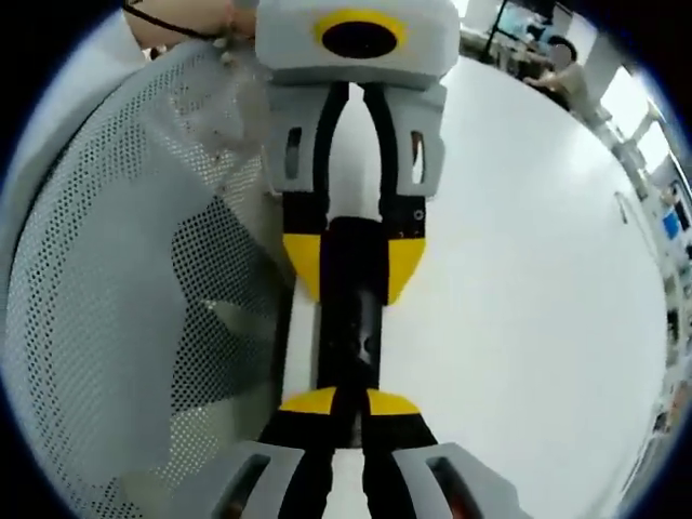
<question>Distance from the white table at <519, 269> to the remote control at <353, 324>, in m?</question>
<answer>~0.152 m</answer>
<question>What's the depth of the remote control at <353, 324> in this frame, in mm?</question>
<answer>136 mm or so.</answer>
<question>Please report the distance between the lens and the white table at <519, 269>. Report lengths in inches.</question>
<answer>Approximately 6.2 in.</answer>
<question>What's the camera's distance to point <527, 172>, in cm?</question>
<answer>I'd say 19.3 cm.</answer>
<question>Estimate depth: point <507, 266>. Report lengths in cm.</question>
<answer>15.9 cm from the camera.</answer>
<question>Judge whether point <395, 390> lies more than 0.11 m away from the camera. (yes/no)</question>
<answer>yes</answer>
